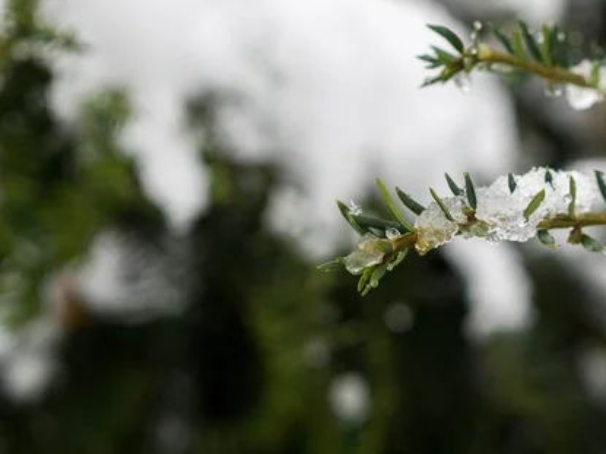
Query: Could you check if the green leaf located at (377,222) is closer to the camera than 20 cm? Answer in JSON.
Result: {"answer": false}
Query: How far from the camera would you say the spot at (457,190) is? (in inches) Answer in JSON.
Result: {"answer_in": 16.2}
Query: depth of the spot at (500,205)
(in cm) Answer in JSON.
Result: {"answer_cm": 40.8}
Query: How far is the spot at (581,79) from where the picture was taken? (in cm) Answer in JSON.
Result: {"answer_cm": 49.9}
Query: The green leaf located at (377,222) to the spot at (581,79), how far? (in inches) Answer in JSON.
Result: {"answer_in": 5.2}
